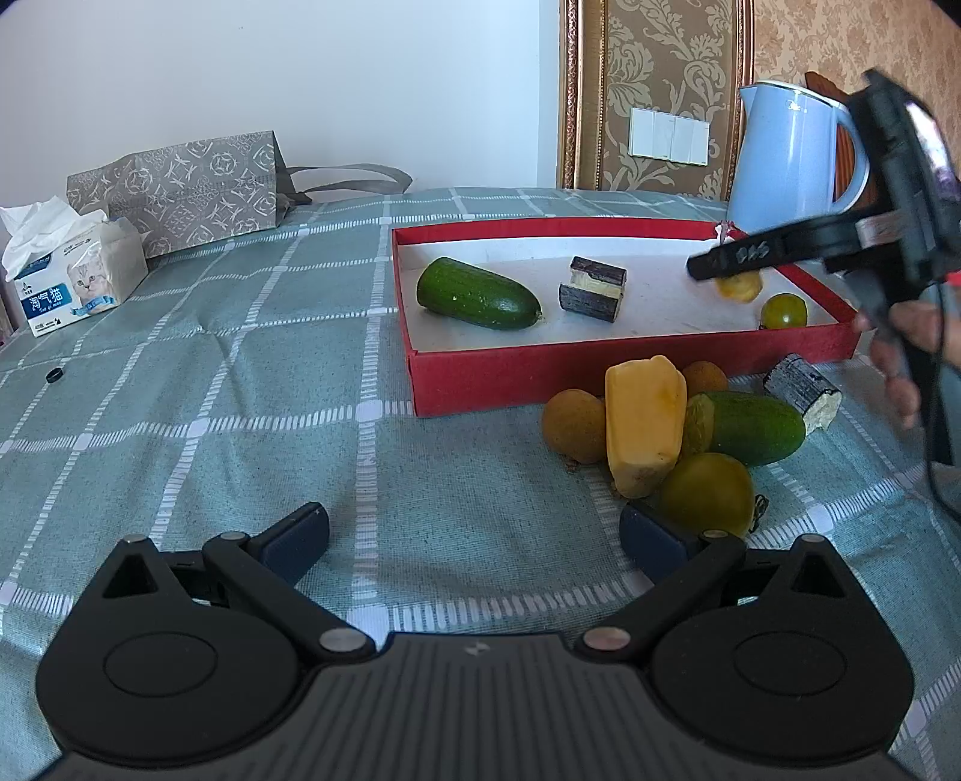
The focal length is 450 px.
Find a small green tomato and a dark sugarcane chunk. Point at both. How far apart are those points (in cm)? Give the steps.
Small green tomato: pixel (784, 311), depth ≈ 24.1 cm
Dark sugarcane chunk: pixel (593, 289), depth ≈ 25.1 cm
Gap in the image plane ≈ 13.5 cm
Depth gap = 25.1 - 24.1 = 1.0 cm
Total distance = √(gap in the image plane² + depth gap²) = √(13.5² + 1.0²) = 13.5 cm
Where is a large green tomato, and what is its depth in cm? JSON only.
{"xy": [707, 494], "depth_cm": 13.1}
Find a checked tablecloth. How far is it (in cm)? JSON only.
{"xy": [211, 391], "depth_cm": 21.7}
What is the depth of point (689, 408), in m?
0.158
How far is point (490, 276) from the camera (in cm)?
24.7
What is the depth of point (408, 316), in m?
0.269
